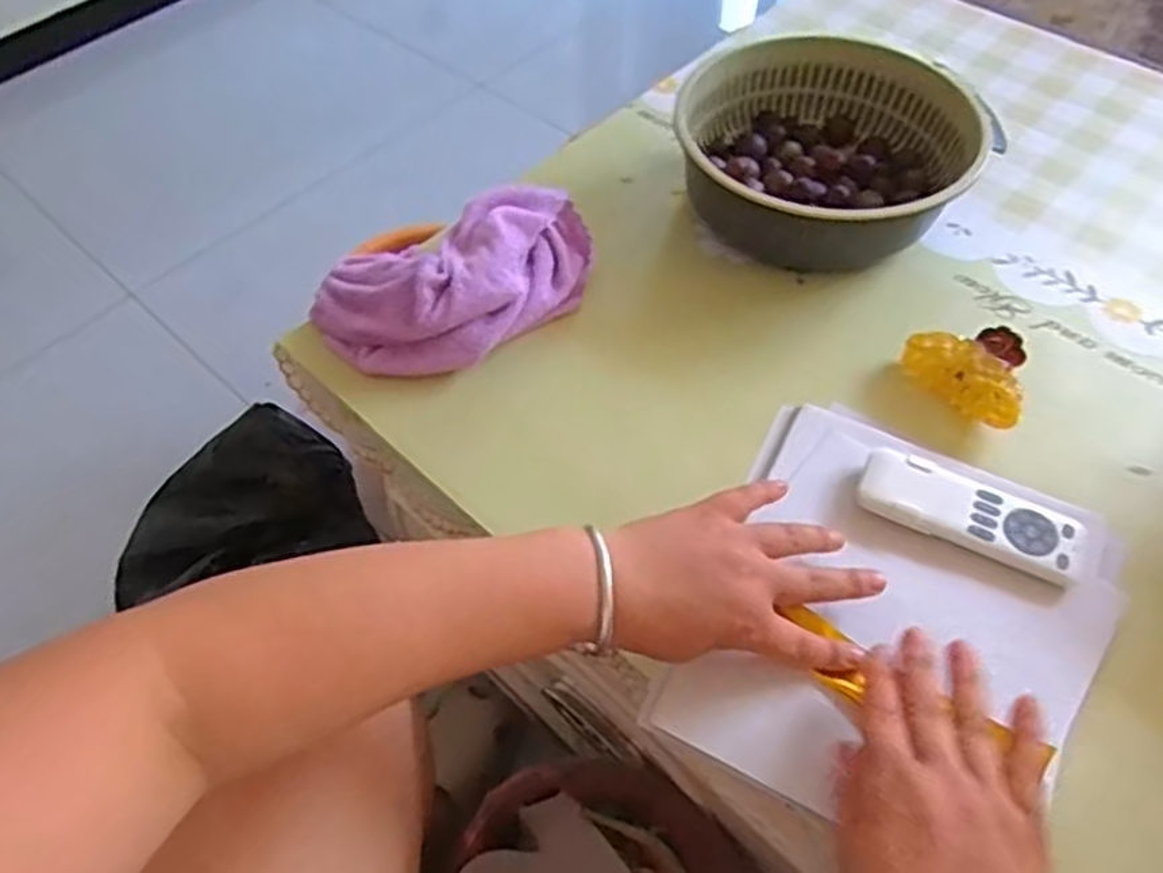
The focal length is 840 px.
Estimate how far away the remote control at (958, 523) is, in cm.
50.4
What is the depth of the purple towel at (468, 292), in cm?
61.7
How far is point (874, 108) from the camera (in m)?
0.64
